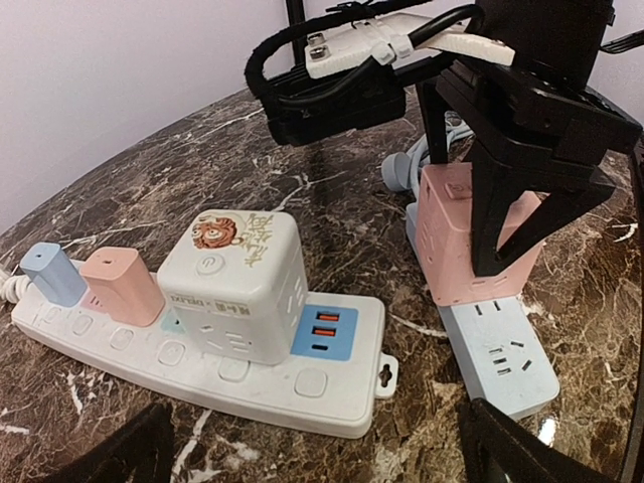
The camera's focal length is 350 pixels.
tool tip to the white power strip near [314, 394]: 66 mm.
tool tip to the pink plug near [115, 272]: 146 mm.
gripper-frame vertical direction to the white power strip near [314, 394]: Down.
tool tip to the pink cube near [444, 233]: 107 mm.
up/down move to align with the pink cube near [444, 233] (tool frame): Up by 27 mm.
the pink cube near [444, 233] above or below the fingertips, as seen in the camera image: Above.
